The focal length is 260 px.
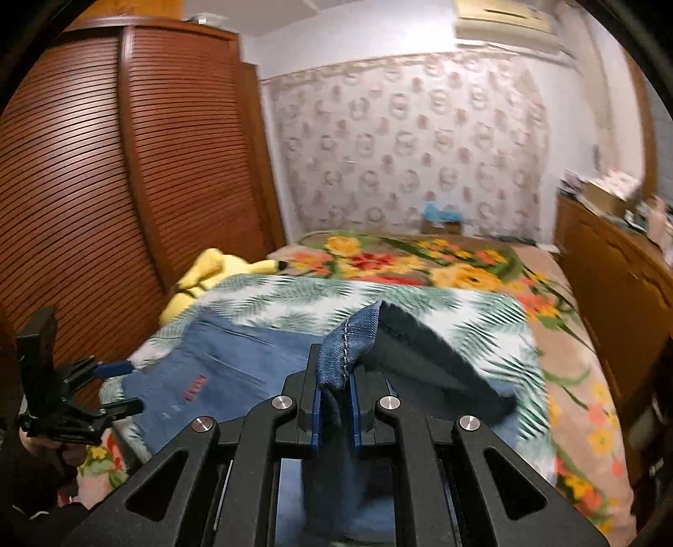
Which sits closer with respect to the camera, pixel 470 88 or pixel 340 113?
pixel 470 88

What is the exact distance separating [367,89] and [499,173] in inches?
49.52

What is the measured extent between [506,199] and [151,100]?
2378 mm

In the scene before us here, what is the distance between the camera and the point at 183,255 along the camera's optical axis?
3.157 ft

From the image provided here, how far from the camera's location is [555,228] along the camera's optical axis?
1605 mm

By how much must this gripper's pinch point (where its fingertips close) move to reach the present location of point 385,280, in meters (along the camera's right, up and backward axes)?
(0.222, 0.066, -0.980)

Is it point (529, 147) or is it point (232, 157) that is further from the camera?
point (529, 147)

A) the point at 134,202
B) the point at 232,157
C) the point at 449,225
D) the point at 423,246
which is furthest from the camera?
the point at 449,225

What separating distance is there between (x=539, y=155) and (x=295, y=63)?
7.276 feet

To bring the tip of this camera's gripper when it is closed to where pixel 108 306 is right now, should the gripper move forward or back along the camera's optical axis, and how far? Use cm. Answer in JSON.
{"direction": "forward", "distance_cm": 54.3}

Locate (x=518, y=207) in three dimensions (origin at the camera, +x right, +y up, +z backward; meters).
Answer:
(1.518, 0.656, -1.692)

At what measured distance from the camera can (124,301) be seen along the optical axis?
29.12 inches

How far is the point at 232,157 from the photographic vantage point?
3.777ft

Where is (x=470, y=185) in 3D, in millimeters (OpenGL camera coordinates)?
(1108, 829, -1813)

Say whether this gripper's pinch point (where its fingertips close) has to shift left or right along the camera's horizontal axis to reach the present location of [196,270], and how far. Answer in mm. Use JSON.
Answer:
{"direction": "left", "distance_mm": 492}

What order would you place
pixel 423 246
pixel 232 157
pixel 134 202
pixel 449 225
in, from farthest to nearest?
pixel 449 225 → pixel 423 246 → pixel 232 157 → pixel 134 202

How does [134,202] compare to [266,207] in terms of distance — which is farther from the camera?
[266,207]

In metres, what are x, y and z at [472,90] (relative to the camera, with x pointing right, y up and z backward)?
(1.078, 1.523, -1.392)

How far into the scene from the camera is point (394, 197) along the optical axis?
6.959 ft

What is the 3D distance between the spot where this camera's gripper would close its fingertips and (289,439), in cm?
6.3

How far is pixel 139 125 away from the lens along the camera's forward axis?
64.0 centimetres

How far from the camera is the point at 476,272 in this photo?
1.077 metres

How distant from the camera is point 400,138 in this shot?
184.2 centimetres

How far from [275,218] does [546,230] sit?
2.175 m

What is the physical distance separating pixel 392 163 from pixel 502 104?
1102mm

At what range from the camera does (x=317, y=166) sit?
219.5cm

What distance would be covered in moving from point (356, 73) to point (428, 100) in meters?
0.628
